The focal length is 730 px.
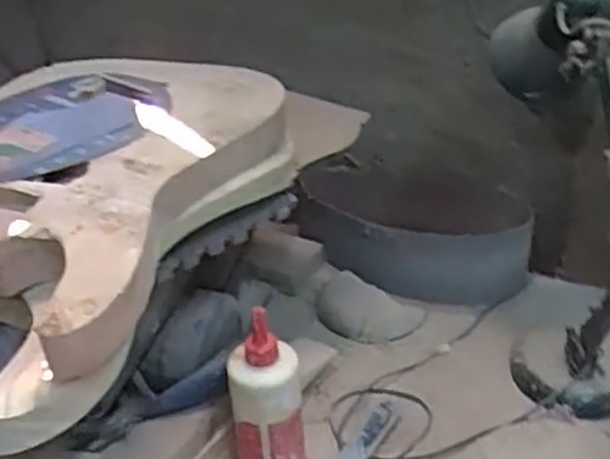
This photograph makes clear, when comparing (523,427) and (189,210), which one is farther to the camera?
(523,427)

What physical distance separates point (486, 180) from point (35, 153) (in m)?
0.752

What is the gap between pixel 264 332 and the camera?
0.652 metres

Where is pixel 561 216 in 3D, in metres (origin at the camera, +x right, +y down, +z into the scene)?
(0.372, -0.019, 1.054)

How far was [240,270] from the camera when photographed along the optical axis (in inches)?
37.04

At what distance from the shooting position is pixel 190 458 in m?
0.700

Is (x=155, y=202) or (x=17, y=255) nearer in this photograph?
(x=17, y=255)

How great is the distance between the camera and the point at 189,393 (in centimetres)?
71.9

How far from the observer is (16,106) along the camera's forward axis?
67.8 cm

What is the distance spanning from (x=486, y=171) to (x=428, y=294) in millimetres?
246

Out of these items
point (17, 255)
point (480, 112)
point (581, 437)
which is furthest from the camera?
point (480, 112)

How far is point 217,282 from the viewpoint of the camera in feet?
2.920

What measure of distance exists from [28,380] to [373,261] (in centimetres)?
60.4

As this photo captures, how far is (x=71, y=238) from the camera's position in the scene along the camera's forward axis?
0.525 meters

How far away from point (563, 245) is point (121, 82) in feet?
2.118

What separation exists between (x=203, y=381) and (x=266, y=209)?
0.578 feet

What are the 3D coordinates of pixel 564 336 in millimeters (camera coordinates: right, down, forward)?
(310, 128, 876)

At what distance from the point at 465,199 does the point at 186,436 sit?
68.1 centimetres

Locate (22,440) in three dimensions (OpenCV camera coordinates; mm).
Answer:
(-182, 136, 482)

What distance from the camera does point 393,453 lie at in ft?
2.634

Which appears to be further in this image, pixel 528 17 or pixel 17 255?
pixel 528 17

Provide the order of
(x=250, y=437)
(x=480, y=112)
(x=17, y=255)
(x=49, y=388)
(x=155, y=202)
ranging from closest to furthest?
(x=49, y=388)
(x=17, y=255)
(x=155, y=202)
(x=250, y=437)
(x=480, y=112)

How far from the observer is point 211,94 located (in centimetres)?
74.7
